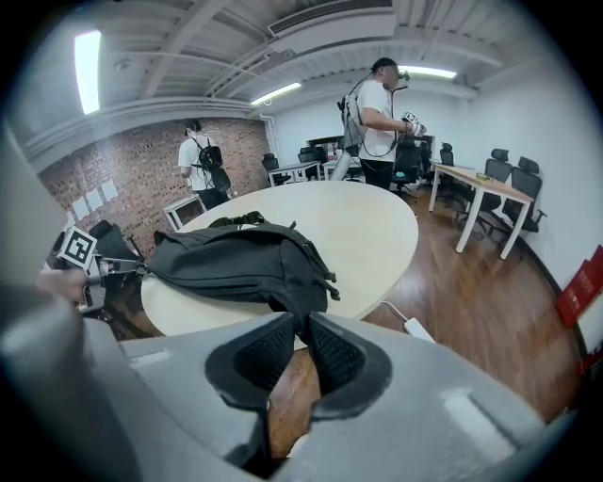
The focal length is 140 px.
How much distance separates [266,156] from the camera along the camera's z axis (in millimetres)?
3586

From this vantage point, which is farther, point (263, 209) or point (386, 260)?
point (263, 209)

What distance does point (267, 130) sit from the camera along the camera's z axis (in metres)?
4.019

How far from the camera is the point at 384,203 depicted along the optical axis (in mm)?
431

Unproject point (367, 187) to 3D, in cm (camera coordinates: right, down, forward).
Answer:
(30.5, -26.2, 61.1)

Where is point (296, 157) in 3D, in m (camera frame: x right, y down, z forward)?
(-0.228, -2.885, 4.347)

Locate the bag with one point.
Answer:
[236,259]

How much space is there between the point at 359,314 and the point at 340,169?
1.154 metres

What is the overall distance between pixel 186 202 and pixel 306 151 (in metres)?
3.514

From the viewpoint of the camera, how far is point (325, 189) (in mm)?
684

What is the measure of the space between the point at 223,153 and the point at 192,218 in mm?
1816

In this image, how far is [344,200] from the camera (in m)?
0.521

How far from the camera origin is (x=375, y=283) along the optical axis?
190mm

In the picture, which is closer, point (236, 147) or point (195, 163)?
point (195, 163)

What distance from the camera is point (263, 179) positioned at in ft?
14.506

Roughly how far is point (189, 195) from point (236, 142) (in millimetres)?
2005

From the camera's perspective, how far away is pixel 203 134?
7.683 feet
